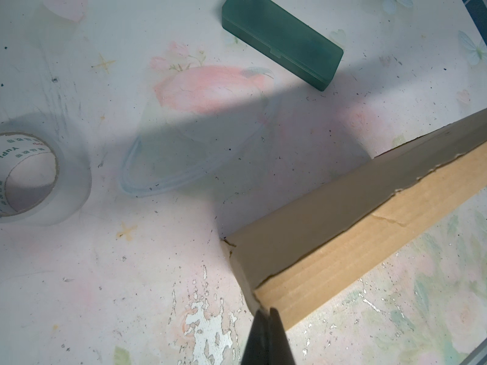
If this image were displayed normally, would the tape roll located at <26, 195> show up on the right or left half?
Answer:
left
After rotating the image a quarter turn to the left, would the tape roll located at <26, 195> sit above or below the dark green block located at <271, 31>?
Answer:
below
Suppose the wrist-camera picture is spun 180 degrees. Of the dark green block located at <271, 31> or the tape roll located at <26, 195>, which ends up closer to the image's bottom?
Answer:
the dark green block
